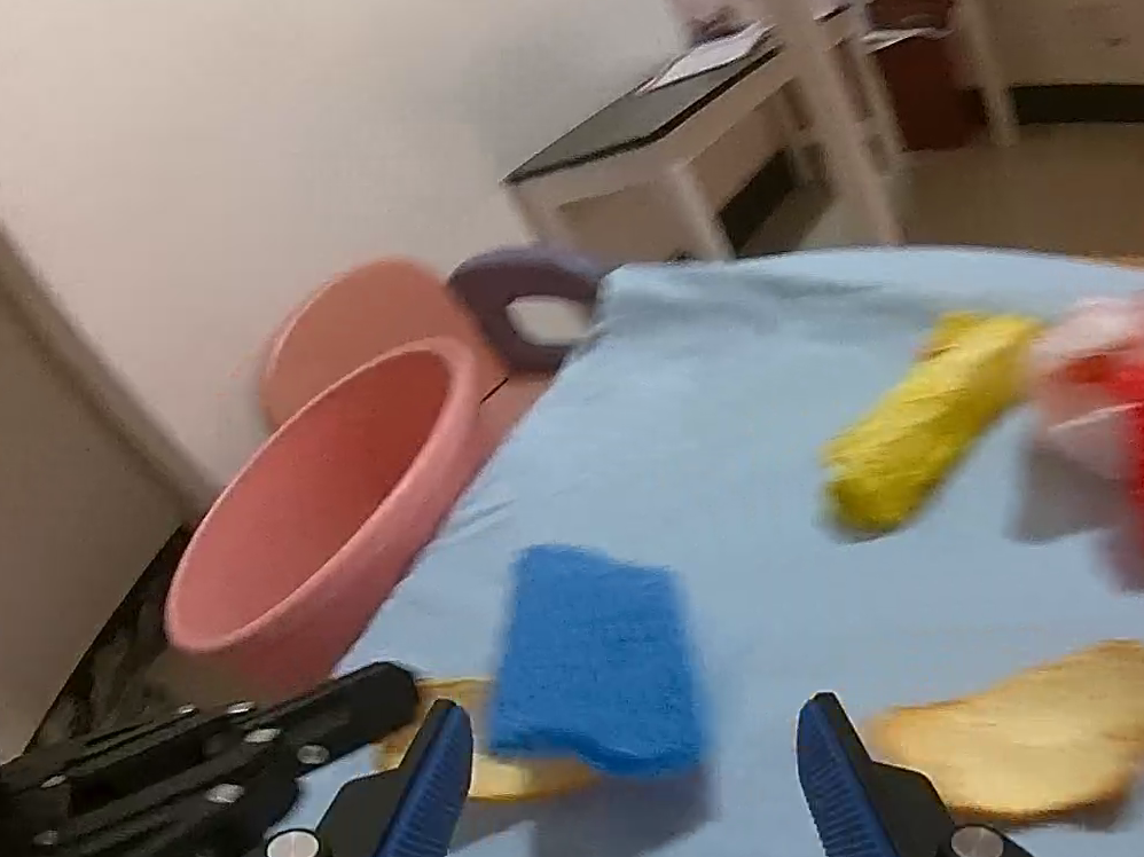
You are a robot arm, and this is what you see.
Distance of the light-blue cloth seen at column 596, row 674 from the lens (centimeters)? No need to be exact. 17 centimetres
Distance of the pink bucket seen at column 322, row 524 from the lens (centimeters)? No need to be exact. 46 centimetres
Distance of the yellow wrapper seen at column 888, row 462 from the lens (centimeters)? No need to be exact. 20 centimetres
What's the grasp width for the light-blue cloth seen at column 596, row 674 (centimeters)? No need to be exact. 5 centimetres
